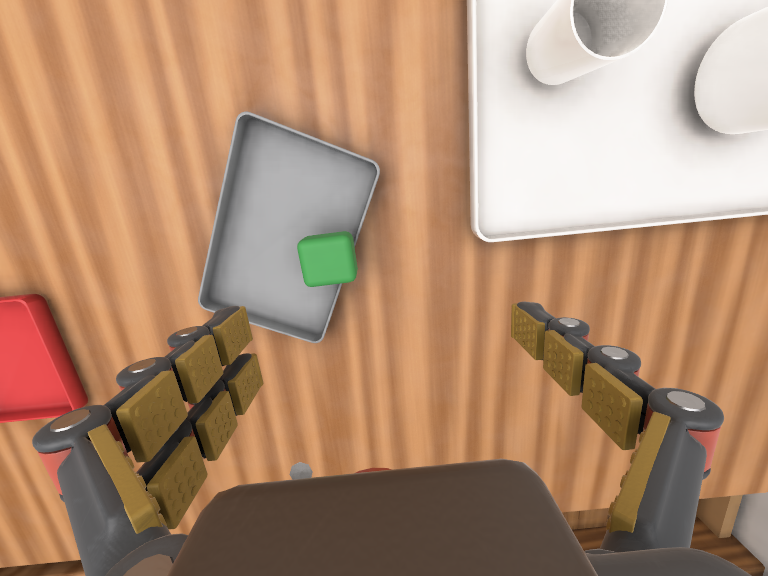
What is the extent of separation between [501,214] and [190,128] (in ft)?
1.16

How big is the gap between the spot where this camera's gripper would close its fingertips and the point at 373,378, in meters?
0.30

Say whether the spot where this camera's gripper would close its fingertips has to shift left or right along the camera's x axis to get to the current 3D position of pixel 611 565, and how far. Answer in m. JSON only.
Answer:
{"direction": "right", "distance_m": 0.028}

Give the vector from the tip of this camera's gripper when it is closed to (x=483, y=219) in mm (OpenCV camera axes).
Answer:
(116, -102, 215)

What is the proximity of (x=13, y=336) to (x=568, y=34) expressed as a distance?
26.36 inches

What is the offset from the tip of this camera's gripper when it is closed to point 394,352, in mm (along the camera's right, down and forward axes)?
(14, 62, 267)

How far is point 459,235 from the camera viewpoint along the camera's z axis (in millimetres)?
391

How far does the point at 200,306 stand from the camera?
408 mm

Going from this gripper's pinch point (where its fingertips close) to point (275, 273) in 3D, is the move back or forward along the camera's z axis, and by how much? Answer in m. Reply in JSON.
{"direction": "forward", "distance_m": 0.228}

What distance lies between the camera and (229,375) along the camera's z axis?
14.8 cm

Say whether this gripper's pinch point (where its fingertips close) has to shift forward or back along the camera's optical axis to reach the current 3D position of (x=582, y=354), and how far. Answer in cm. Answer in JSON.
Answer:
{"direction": "back", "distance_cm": 5.2}

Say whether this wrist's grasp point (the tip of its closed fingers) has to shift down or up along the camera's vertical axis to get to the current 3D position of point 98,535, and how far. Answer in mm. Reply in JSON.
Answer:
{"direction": "down", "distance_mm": 20}

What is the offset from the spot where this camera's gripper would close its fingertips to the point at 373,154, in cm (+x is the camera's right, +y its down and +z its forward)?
(-1.1, -17.0, 19.4)

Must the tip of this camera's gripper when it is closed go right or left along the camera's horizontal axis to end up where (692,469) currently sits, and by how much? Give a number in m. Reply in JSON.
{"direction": "right", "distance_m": 0.070}

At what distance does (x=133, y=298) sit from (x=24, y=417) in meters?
0.22

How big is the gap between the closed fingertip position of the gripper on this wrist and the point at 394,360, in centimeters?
28.1

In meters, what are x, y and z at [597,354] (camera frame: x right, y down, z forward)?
(0.073, 0.023, 0.112)

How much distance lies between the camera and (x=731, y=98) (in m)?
0.30

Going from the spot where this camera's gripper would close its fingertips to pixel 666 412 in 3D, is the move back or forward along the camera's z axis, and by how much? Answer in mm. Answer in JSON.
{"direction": "back", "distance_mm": 83}

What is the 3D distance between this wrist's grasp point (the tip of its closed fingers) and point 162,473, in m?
0.10
